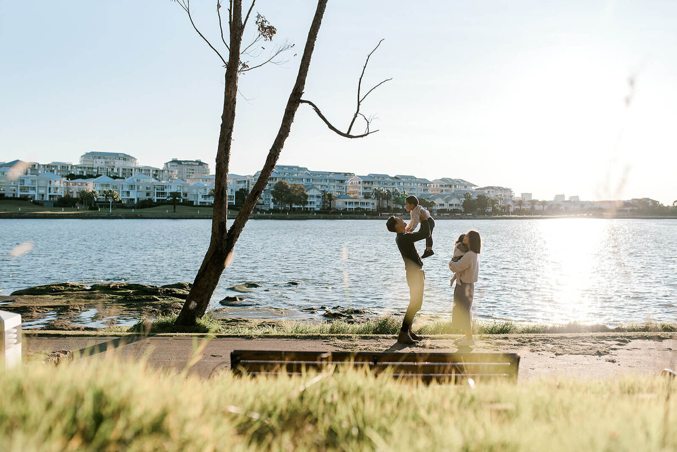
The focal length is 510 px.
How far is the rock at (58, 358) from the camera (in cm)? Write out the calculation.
Edge pixels: (44, 360), (72, 354)
Physical span: about 36.3 cm
Span in the image = sqrt((72 - 44)^2 + (360 - 354)^2) = 29 px
Depth = focal length * physical span / span in the image = 510 * 36.3 / 29 = 638.4 cm
